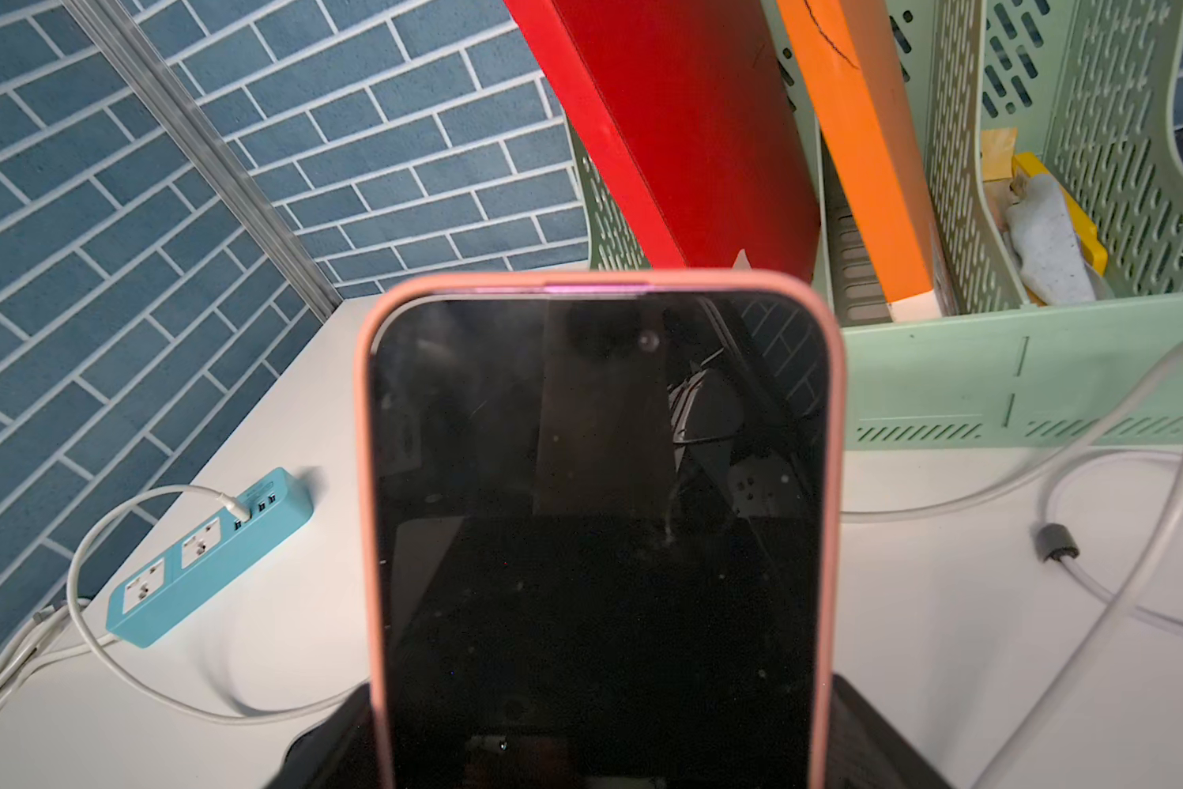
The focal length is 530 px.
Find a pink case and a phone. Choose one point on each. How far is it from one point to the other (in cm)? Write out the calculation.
Pink case: pixel (660, 281), depth ~ 7.7 cm
Phone: pixel (602, 422), depth ~ 8.0 cm
Difference across the image ~ 2.1 cm
Depth difference = 8.0 - 7.7 = 0.3 cm
Total distance = sqrt(difference across the image**2 + depth difference**2) = sqrt(2.1**2 + 0.3**2) = 2.1 cm
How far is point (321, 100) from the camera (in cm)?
57.6
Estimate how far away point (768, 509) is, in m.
0.08
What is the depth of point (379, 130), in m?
0.58
